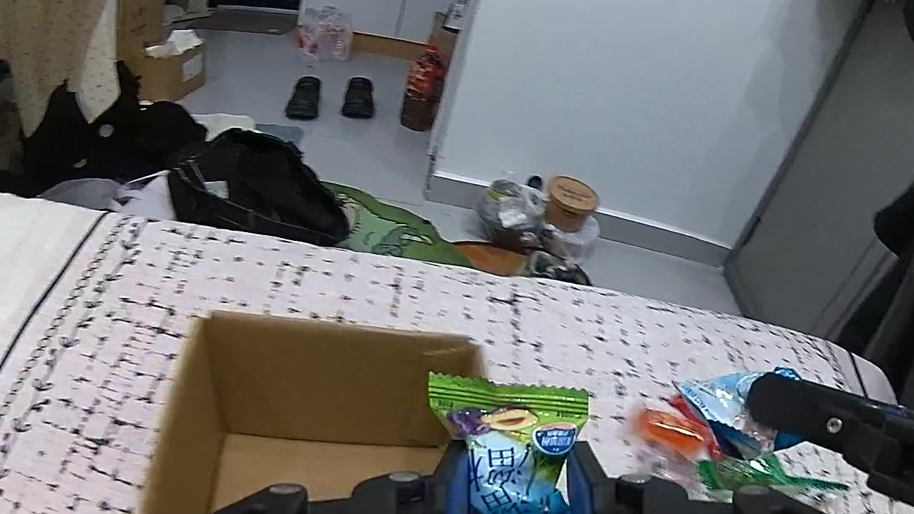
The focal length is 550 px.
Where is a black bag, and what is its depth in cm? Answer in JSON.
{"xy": [273, 194], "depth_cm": 97.9}
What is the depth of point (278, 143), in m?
1.03
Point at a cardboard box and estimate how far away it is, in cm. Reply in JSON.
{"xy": [139, 0], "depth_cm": 119.3}
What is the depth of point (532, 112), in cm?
129.7
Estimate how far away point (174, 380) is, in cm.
21.6
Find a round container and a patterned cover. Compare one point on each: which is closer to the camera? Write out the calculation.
Round container: at (573, 201), depth ≈ 130.9 cm
Patterned cover: at (123, 293), depth ≈ 35.4 cm
Comparison: 35.4 < 130.9
Closer: patterned cover
